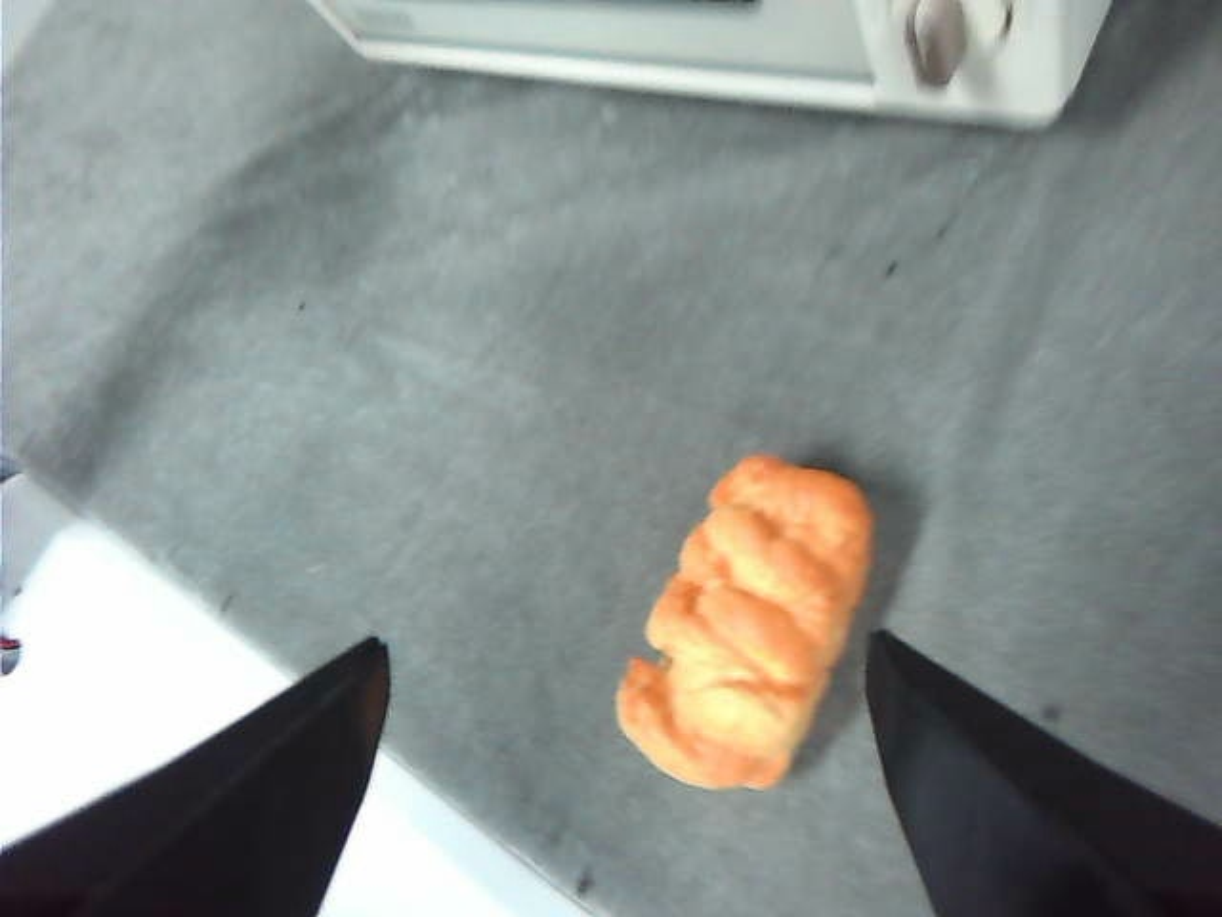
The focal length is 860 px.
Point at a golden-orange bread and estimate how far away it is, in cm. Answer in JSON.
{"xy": [753, 616], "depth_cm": 26.4}
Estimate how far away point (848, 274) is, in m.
0.33
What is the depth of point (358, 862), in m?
0.34
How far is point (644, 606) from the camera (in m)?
0.32
